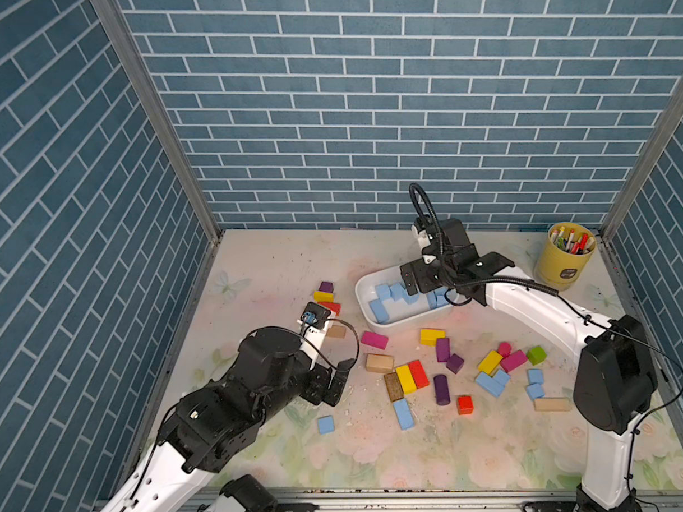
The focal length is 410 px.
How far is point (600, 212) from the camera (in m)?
1.223
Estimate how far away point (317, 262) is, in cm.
116.5
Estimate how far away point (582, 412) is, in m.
0.563
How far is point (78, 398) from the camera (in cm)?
73.2
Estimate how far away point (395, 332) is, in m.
1.003
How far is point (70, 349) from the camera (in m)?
0.711
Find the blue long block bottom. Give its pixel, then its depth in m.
(402, 409), 0.885 m
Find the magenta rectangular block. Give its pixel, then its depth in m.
(377, 340), 1.001 m
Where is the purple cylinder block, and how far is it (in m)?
(441, 384), 0.915 m
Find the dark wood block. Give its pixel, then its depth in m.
(396, 392), 0.905 m
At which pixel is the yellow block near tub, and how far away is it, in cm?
(428, 337), 98.6 cm
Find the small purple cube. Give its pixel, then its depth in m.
(455, 362), 0.949 m
